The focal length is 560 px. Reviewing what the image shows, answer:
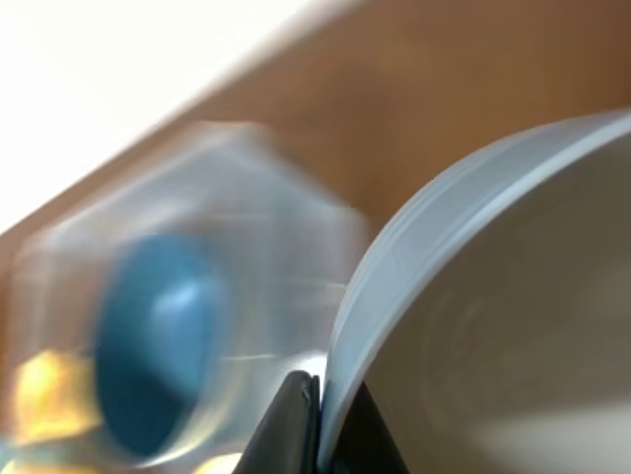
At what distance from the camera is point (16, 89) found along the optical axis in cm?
59.4

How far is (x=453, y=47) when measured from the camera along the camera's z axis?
44.8cm

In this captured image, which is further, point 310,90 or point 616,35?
point 310,90

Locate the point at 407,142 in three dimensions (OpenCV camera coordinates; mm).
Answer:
(74, -77, 453)

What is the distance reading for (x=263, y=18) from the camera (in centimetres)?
51.2

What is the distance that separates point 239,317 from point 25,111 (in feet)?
1.238

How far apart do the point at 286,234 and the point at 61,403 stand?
289 mm

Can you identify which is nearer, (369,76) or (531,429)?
(531,429)

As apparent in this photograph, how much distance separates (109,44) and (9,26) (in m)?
0.088

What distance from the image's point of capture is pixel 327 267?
18.50 inches

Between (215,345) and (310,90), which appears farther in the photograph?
(310,90)

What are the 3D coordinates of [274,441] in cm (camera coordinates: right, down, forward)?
(-0.5, 2.5, 6.8)

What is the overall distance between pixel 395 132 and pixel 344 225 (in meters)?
0.088

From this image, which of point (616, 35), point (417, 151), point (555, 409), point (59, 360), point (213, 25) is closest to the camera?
point (555, 409)

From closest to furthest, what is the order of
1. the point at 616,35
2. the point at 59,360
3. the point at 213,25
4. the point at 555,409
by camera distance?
the point at 555,409
the point at 616,35
the point at 213,25
the point at 59,360

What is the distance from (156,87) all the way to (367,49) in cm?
23.7

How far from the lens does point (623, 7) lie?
36.5 centimetres

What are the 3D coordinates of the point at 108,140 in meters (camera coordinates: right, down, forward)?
(-0.259, -0.120, 0.697)

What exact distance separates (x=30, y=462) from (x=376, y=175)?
1.377 feet

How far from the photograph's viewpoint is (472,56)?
0.433 meters

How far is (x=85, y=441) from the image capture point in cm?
54.5

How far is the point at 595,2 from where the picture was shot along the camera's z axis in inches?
14.90

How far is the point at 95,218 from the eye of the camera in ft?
1.512
